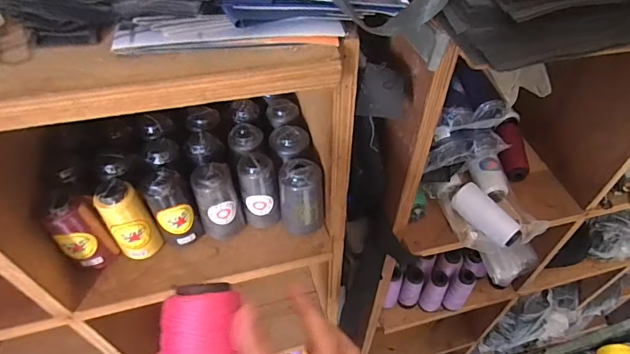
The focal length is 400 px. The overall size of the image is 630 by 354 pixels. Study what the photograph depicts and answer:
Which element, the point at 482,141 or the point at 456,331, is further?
the point at 456,331

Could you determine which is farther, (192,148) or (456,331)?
(456,331)

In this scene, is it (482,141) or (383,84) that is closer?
(383,84)

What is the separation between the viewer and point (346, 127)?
42.0cm

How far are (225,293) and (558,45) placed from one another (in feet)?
1.097

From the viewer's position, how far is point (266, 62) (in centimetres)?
32.3

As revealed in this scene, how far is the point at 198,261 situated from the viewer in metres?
0.533

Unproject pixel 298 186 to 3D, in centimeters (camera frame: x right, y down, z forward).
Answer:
(-1.8, 1.3, 48.5)

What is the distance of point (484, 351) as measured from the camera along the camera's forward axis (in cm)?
103.9

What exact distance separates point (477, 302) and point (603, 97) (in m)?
0.493

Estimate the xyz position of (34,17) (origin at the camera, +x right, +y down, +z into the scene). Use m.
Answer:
(-0.208, -0.118, 0.334)

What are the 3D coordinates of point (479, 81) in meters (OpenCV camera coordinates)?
(0.237, -0.136, 0.569)

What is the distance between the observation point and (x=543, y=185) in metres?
0.677

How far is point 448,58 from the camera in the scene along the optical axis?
381 mm

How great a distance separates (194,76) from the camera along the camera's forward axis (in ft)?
1.028

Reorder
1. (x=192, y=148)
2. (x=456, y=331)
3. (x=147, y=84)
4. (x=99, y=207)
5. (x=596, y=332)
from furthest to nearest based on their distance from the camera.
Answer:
(x=456, y=331), (x=596, y=332), (x=192, y=148), (x=99, y=207), (x=147, y=84)

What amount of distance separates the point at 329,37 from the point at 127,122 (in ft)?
1.047

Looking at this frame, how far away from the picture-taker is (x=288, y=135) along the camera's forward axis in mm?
525

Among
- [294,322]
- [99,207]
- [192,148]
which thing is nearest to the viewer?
[99,207]

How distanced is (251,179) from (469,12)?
0.302m

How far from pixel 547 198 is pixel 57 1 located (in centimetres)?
70.7

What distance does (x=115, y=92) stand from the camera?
0.306 m

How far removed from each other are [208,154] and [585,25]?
417 mm
